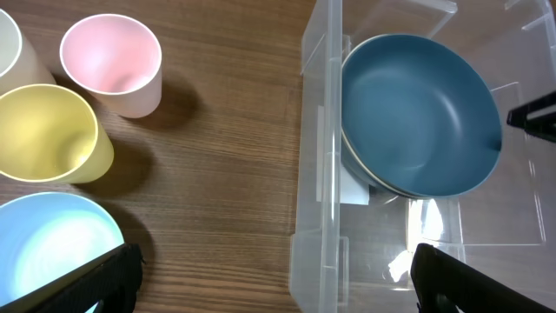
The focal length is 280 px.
Counting only the direction the gripper points, the pink cup seen at column 110, row 51 is ahead of the jaw tips by twenty-two centimetres.
Laterally, the container seen at column 356, row 240 lies away from the gripper tips by nine centimetres to the right.
To aim the arm at the pink cup seen at column 110, row 51, jog it sixteen centimetres to the left and four centimetres up.
Right now, the pale blue bowl seen at column 61, row 231 is twenty-seven centimetres from the gripper tips.
